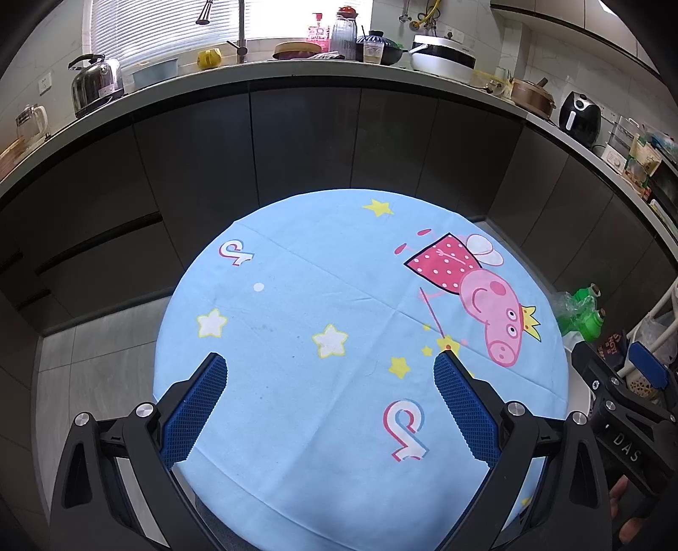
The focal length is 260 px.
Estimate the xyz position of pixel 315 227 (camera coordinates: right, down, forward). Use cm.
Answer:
(-2.7, -8.8, 39.3)

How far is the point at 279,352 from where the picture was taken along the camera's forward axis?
262 millimetres

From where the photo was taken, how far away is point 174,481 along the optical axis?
43mm

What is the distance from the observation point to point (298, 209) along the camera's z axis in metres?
0.423

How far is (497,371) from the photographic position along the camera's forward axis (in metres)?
0.253

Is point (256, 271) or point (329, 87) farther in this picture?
point (329, 87)

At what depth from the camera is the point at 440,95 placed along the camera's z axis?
2.369 feet

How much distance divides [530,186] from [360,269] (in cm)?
138.6

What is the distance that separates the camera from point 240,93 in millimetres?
532

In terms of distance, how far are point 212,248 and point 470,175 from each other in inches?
49.52

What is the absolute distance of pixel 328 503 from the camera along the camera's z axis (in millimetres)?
166

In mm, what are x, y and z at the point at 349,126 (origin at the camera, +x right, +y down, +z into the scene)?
(55, -517, 733)

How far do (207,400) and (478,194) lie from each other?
1.555 metres

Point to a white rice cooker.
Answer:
(443,55)

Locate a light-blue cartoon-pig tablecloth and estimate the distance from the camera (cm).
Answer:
(322, 296), 31.2 cm

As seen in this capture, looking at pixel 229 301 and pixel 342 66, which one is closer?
pixel 229 301

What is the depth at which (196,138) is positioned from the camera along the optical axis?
1.892ft

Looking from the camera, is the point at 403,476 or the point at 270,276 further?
the point at 270,276

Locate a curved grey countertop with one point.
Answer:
[262, 70]

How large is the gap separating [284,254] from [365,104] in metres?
0.655

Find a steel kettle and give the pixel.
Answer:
(95, 82)
